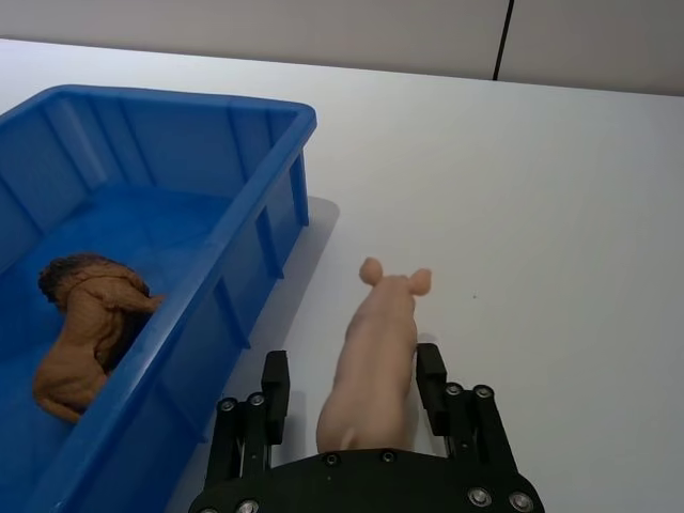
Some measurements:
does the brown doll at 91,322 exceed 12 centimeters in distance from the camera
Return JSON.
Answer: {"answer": true}
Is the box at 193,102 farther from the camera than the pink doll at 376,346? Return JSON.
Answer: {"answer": true}
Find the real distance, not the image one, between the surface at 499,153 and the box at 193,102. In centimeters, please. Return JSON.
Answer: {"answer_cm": 22.1}
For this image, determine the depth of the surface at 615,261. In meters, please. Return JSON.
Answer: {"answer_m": 0.238}
